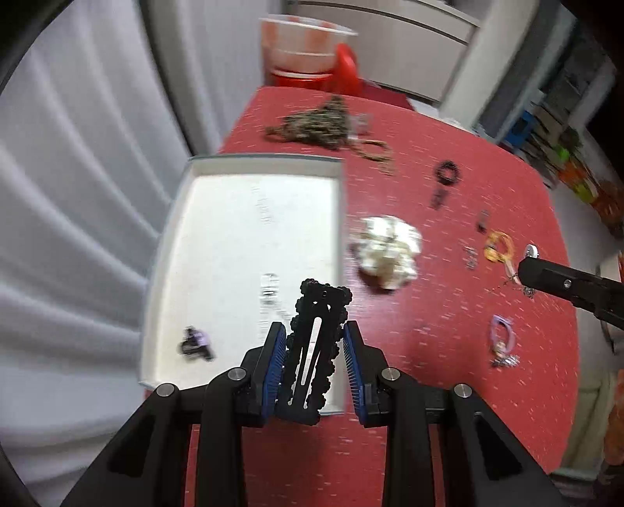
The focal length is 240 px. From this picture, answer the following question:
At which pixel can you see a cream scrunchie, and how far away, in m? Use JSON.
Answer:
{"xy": [388, 252], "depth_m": 0.238}

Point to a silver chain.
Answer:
(269,289)

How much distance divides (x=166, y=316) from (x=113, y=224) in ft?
0.72

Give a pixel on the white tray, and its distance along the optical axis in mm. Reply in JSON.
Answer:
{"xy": [250, 168], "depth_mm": 302}

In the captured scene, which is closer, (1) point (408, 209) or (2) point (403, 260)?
(2) point (403, 260)

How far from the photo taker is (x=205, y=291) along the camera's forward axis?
249mm

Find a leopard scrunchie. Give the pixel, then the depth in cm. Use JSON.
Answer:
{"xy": [316, 125], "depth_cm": 32.2}

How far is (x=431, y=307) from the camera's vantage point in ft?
0.86

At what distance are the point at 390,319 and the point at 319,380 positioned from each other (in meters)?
0.16

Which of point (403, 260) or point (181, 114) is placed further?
point (181, 114)

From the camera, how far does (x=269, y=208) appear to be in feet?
0.95

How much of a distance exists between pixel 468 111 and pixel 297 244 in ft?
6.05

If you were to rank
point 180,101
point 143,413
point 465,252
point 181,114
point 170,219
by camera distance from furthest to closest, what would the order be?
point 181,114
point 180,101
point 465,252
point 170,219
point 143,413

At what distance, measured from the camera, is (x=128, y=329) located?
39.5 centimetres

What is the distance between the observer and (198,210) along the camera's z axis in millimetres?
286

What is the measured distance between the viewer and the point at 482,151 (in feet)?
1.31

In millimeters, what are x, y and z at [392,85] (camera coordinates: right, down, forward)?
(576, -1313, 1323)

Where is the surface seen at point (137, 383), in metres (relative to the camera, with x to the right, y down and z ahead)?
(-0.466, 0.311, 0.450)

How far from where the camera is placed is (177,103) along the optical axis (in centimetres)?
43.7

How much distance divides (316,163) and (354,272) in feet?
0.49

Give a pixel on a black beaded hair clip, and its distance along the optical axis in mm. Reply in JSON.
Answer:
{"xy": [312, 343], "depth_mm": 123}

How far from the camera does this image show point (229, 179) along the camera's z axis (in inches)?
12.00

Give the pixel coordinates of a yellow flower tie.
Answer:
[497,250]
